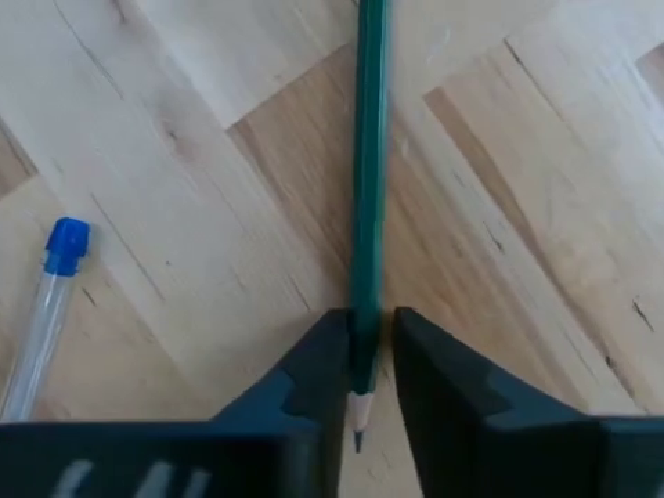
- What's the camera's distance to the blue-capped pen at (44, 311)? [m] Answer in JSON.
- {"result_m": 0.108}
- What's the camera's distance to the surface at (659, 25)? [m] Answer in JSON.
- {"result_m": 0.103}
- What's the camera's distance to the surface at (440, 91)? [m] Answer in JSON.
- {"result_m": 0.105}
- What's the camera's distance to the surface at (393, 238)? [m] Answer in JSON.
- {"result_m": 0.106}
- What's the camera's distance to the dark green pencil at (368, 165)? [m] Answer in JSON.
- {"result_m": 0.102}
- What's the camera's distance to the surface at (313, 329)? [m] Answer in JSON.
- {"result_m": 0.090}
